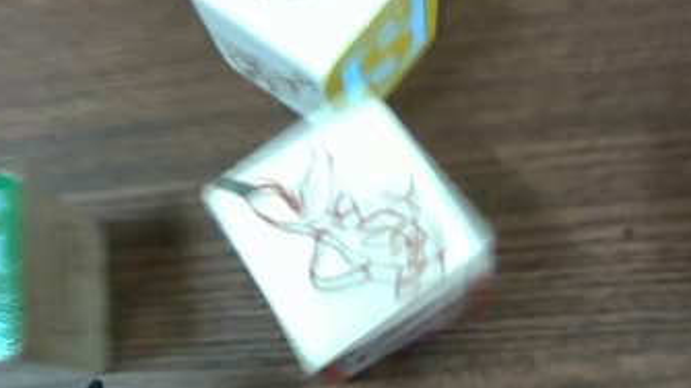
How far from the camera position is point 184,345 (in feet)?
0.402

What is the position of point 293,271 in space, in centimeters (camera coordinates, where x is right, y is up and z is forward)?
(-0.7, -1.1, 9.5)

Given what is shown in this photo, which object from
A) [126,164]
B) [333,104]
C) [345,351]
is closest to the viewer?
[345,351]

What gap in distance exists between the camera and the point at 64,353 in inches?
4.27

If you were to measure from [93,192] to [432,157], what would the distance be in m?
0.069

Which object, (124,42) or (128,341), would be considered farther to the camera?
(124,42)

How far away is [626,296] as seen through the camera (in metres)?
0.118

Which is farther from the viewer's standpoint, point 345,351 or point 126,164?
point 126,164

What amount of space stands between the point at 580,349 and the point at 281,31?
0.073 m

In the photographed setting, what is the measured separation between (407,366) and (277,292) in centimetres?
3.5

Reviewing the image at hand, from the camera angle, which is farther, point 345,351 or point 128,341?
point 128,341

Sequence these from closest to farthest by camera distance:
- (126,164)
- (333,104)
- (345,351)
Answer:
(345,351) → (333,104) → (126,164)

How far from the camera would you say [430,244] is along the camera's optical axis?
0.313 feet

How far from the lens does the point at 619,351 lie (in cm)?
11.5

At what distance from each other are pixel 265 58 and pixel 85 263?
0.167 ft

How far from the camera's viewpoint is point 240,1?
11.0 cm

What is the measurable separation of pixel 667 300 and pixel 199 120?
0.306 ft

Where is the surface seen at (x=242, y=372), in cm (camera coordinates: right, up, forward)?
(-1.9, -3.2, 12.0)

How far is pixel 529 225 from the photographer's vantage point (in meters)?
0.124

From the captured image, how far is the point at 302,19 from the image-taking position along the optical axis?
0.355ft

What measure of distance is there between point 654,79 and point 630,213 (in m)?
0.028

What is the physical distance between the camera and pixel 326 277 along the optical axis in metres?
0.094

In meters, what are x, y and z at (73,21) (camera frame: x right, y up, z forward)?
(-0.063, 0.040, 0.150)
